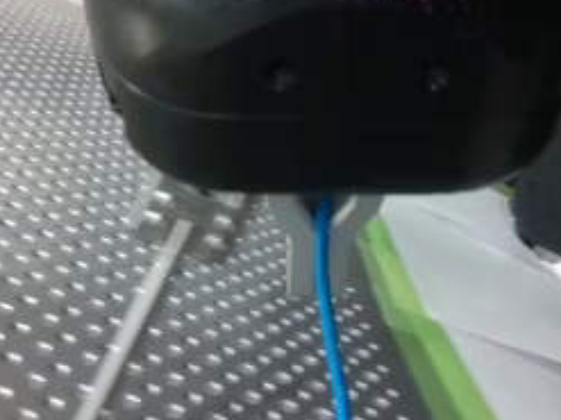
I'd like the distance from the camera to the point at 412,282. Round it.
Around 0.52 metres
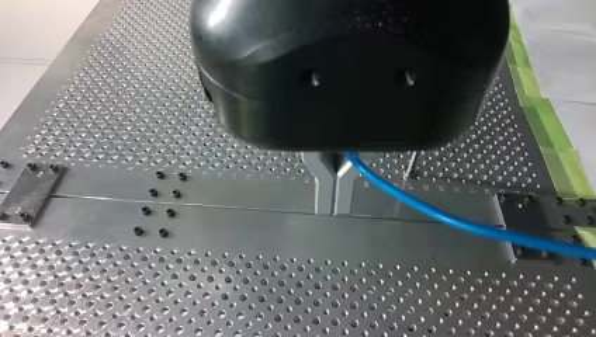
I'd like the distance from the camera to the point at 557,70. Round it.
Around 0.76 metres
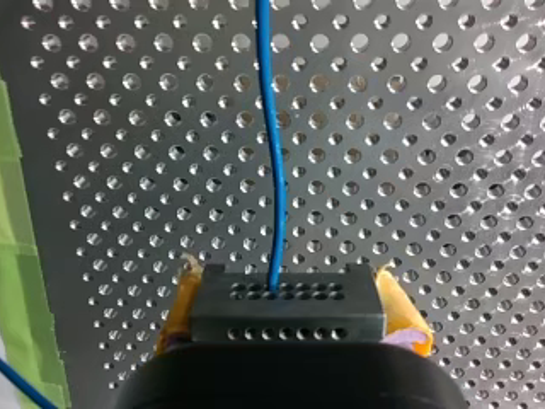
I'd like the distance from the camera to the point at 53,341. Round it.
Around 0.37 metres
